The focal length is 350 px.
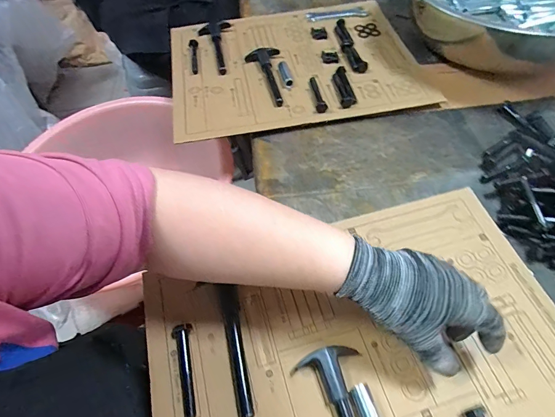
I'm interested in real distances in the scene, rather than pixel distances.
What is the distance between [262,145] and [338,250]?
241 mm

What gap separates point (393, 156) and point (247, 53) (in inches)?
12.01

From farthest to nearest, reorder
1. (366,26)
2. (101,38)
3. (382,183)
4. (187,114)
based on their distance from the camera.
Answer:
(101,38), (366,26), (187,114), (382,183)

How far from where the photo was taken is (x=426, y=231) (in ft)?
1.269

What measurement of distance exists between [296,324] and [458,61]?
49.7 centimetres

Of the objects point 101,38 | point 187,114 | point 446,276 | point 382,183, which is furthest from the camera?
point 101,38

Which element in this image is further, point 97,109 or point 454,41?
point 97,109

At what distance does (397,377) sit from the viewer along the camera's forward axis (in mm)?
308

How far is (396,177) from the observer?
1.432 feet

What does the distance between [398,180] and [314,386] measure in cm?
25.7

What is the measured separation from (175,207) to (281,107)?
0.299 m

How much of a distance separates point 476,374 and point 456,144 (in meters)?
0.285

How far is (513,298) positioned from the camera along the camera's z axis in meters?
0.345

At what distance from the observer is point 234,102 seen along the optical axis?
1.706 feet

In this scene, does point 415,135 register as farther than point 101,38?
No

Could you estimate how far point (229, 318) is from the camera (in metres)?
0.338

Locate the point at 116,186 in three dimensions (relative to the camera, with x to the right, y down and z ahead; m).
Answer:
(-0.111, -0.015, 0.241)

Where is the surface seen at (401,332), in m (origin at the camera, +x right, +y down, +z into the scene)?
(0.093, 0.093, 0.265)

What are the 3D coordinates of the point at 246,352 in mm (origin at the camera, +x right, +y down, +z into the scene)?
(-29, 131, 321)

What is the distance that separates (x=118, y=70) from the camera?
175.2 cm

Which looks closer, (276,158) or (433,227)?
(433,227)

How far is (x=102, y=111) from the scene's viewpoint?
2.138 feet

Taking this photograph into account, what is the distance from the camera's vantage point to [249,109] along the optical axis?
0.511 m
